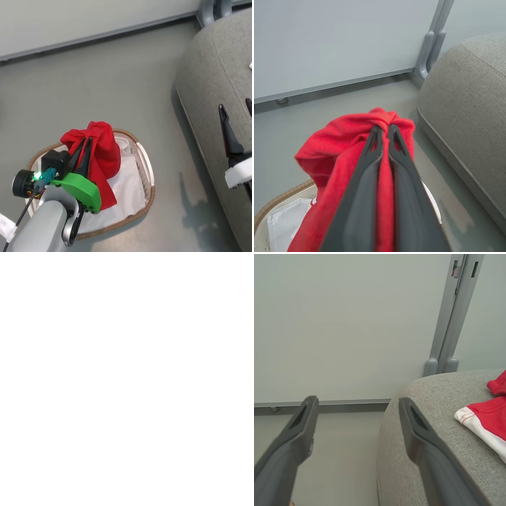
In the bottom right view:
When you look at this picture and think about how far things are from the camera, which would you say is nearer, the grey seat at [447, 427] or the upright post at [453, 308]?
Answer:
The grey seat
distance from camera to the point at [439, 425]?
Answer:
Around 11.0 in
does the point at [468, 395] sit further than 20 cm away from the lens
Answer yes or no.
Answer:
Yes
